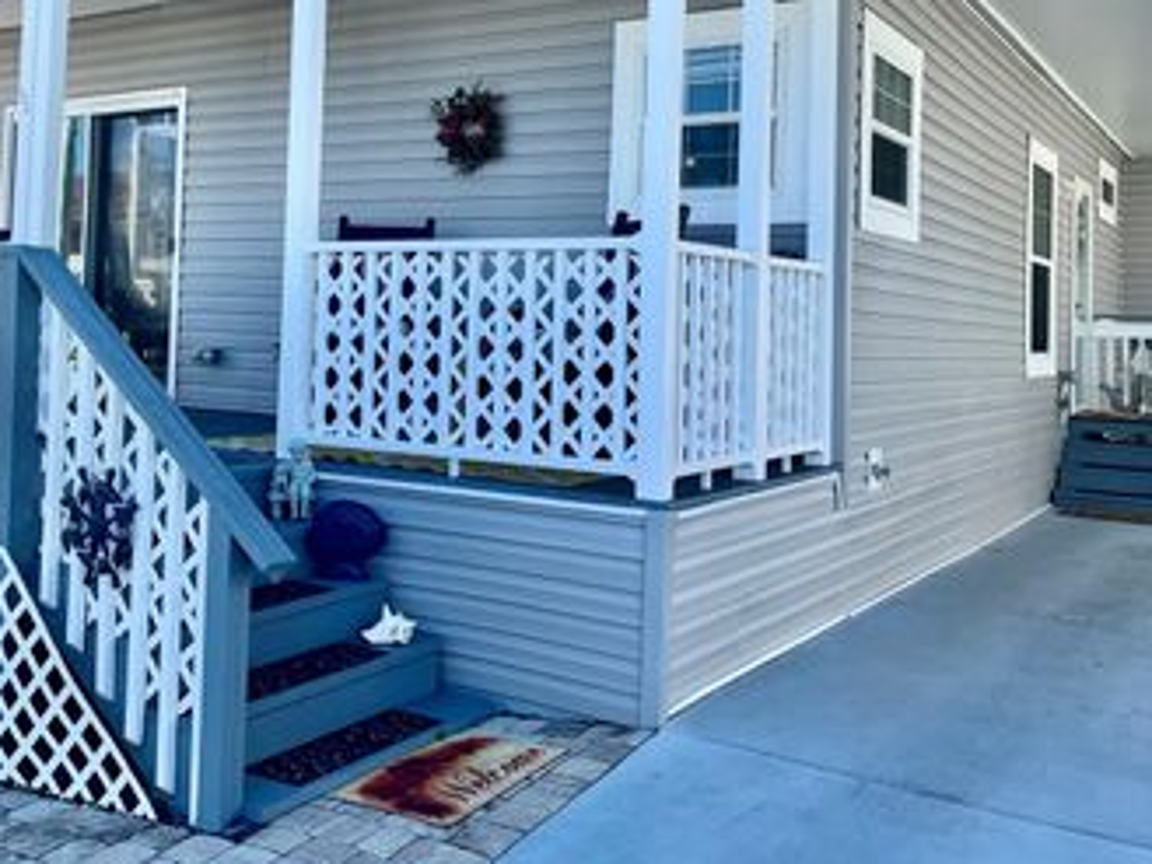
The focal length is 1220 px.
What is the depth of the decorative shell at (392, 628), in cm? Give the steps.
Opposite edges: (376, 619), (410, 642)
Actual span ≈ 14.4 cm
Span in the image = sqrt((410 - 376)^2 + (642 - 619)^2) = 41 px
Depth = focal length * actual span / span in the image = 1220 * 14.4 / 41 = 428.5 cm
